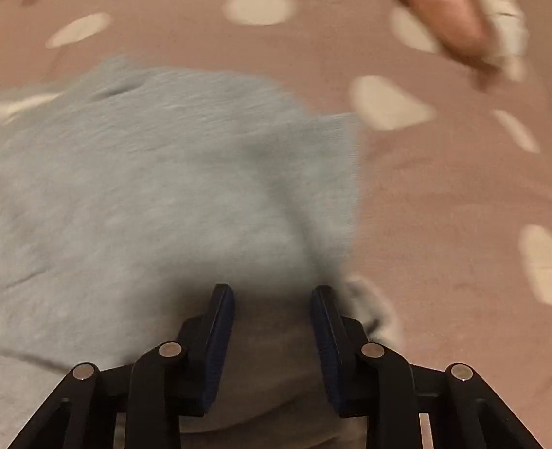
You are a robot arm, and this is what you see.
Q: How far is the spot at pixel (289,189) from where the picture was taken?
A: ~13.7 cm
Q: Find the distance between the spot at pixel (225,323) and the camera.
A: ~10.2 cm
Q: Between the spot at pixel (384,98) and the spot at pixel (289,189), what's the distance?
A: ~13.9 cm
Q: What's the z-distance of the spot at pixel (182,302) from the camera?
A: ~11.2 cm
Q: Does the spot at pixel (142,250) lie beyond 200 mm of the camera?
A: no
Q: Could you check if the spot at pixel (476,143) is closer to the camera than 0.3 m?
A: yes
